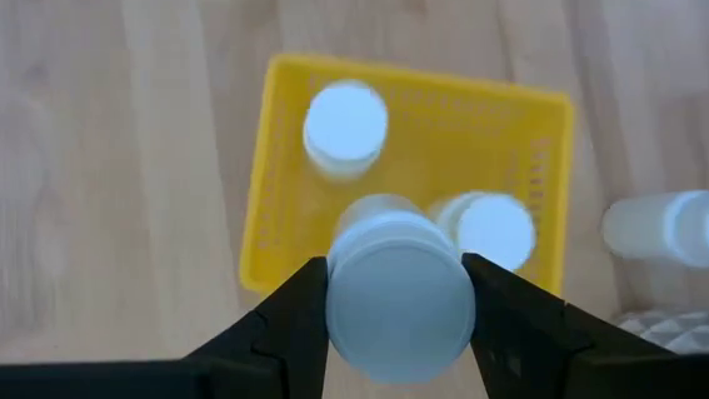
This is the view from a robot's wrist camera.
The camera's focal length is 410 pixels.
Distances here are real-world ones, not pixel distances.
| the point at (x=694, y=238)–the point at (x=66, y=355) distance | 33.8 cm. |
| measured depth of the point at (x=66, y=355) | 22.8 cm. |
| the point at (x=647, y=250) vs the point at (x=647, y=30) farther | The point at (x=647, y=30). |
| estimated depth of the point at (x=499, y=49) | 25.9 cm. |
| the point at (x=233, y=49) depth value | 24.7 cm. |
